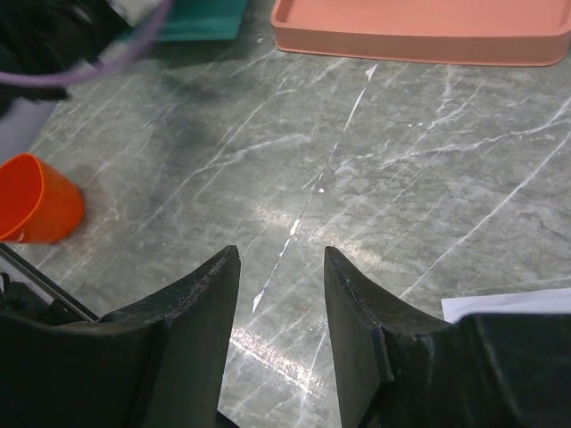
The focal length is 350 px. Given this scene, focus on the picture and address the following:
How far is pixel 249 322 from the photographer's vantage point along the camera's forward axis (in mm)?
372

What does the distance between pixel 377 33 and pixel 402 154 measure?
144 mm

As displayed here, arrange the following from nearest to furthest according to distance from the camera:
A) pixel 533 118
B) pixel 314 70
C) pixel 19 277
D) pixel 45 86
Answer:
pixel 45 86, pixel 533 118, pixel 314 70, pixel 19 277

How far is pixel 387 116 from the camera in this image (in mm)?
398

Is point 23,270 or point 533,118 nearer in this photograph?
point 533,118

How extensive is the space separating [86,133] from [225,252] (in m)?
0.53

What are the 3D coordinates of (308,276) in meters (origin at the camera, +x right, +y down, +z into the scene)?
(0.016, 0.068, 0.368)

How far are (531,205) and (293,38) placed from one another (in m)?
0.34

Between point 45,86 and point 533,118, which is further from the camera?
point 533,118

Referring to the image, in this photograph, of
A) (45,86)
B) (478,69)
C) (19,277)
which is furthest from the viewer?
(19,277)

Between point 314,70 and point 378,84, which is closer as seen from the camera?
point 378,84

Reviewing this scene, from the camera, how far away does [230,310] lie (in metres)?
0.13

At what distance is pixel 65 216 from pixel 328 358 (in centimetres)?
39.0

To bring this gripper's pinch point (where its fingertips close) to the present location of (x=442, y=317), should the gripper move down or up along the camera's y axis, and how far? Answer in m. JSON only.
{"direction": "down", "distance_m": 0.078}

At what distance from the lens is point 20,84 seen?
0.29m

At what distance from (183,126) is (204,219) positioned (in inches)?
5.93

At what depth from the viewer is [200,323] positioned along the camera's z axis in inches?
3.56

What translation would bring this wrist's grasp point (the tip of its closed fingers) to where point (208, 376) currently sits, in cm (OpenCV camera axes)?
(-1.9, 2.8, -5.0)

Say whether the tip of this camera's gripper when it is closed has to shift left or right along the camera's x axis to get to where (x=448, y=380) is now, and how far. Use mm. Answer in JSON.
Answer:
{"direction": "right", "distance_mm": 22}

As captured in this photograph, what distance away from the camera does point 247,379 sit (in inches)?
13.93

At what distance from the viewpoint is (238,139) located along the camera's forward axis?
45.4cm

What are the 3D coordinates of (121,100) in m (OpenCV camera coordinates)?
(-0.270, -0.177, 0.550)

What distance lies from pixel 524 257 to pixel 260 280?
256 mm

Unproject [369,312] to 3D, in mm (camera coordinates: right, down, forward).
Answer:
(17, 23, 79)

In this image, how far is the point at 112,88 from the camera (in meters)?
0.57

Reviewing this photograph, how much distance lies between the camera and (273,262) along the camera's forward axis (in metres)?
0.39

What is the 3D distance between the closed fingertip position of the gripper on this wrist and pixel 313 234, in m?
0.23
